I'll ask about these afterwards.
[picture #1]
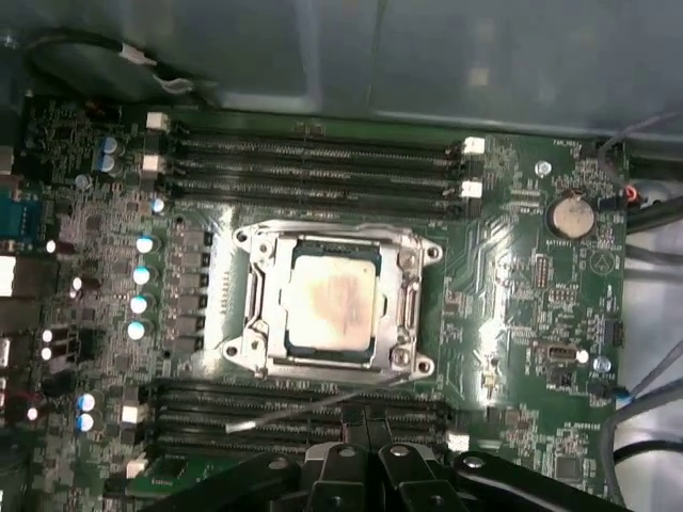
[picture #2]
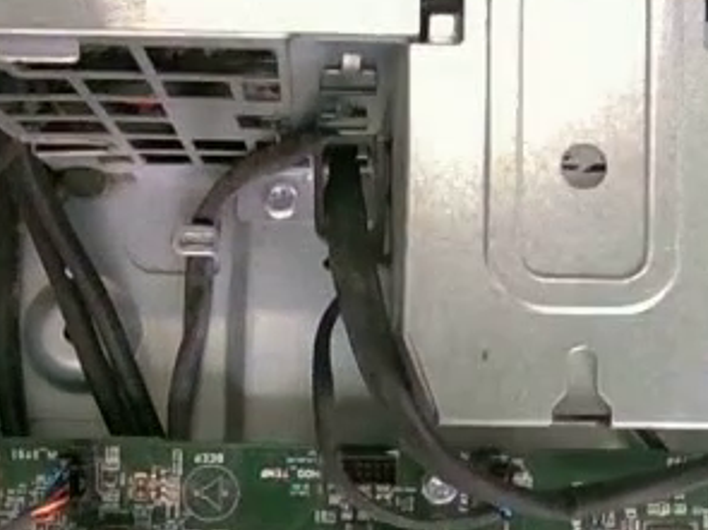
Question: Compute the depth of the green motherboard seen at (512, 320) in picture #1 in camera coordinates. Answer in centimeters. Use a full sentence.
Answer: The camera sees the green motherboard seen at (512, 320) in picture #1 at a depth of 21 cm.

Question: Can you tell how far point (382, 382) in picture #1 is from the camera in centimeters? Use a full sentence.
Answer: Point (382, 382) in picture #1 has a depth from the camera of 20 cm.

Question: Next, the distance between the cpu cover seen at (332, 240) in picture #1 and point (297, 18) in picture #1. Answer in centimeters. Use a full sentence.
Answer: The Euclidean distance from the cpu cover seen at (332, 240) in picture #1 to point (297, 18) in picture #1 measures 10 cm.

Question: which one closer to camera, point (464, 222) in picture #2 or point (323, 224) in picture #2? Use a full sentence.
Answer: Of point (464, 222) in picture #2 and point (323, 224) in picture #2, the one in front from the camera's view is point (464, 222) in picture #2.

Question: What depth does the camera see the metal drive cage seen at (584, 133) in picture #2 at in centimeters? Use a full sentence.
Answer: Along the camera's viewing axis, the metal drive cage seen at (584, 133) in picture #2 is 13 cm out.

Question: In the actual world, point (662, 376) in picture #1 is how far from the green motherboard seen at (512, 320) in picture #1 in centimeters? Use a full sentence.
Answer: The segment joining point (662, 376) in picture #1 and the green motherboard seen at (512, 320) in picture #1 has a length of 9 cm.

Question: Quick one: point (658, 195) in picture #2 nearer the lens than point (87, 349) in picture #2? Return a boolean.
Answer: True

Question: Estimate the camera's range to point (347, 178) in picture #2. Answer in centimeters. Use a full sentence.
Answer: The range from the camera to point (347, 178) in picture #2 is 15 cm.

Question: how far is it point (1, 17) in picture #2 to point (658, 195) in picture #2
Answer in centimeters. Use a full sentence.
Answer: Taking depth into account, point (1, 17) in picture #2 and point (658, 195) in picture #2 are 9 cm apart.

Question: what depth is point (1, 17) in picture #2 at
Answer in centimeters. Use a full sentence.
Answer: The camera's distance to point (1, 17) in picture #2 comes out to 13 cm.

